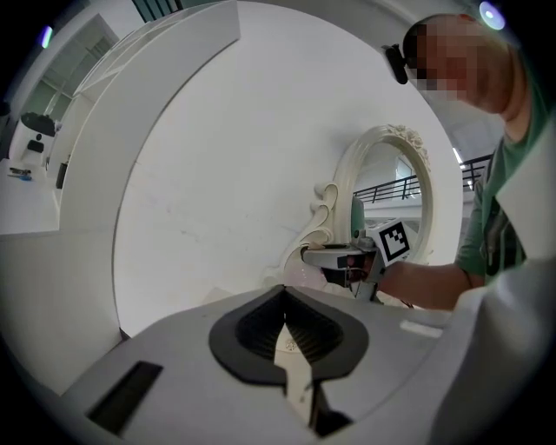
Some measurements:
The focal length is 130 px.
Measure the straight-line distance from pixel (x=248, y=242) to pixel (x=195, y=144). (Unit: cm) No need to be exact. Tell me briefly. About 37 cm apart.
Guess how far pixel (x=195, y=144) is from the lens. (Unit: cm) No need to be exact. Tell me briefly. It's about 35 cm away.
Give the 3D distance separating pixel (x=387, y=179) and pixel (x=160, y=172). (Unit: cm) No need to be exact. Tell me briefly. 84 cm or so.
